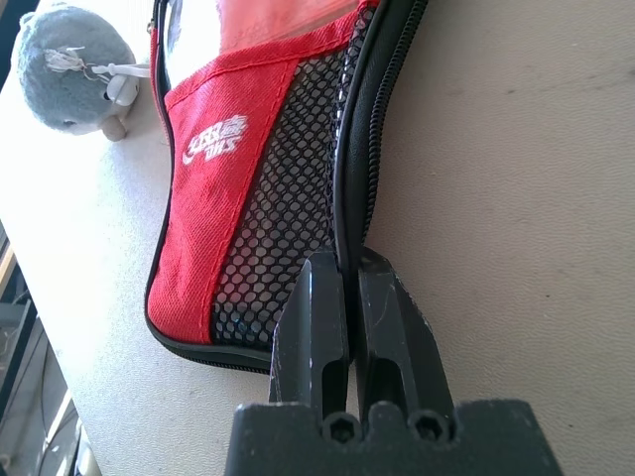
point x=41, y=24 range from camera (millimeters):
245
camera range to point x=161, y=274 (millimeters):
168
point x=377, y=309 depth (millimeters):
92
